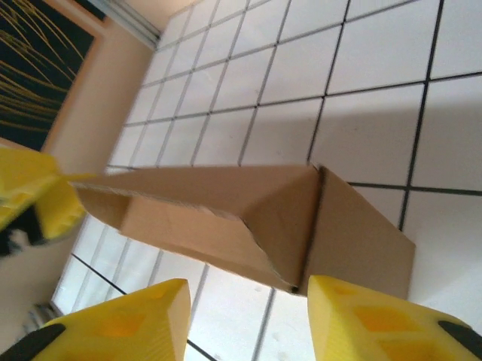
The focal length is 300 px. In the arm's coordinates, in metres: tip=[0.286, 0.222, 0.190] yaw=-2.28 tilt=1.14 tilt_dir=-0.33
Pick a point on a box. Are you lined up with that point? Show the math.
Box: pixel (275, 226)
Going straight down, the gripper lands at: (296, 304)
Error right in the picture ~ 0.010 m (measured in the arm's xy plane; from this camera angle, the point appears left of the landing spot)
Error up in the picture ~ 0.022 m
Picture right, in the arm's axes = (cos(yaw), sin(yaw)) = (cos(-2.28), sin(-2.28)) = (-0.651, -0.759)
Picture up, in the arm's axes = (-sin(yaw), cos(yaw)) = (0.759, -0.651)
Move = error right * picture right + error up * picture up = 0.010 * (-0.651, -0.759) + 0.022 * (0.759, -0.651) = (0.010, -0.022) m
Target = tip + move = (0.286, 0.222) + (0.010, -0.022) = (0.296, 0.200) m
Distance to move = sqrt(0.010**2 + (-0.022)**2) = 0.024 m
Lined up (within 0.02 m)? 0.024 >= 0.02, so no
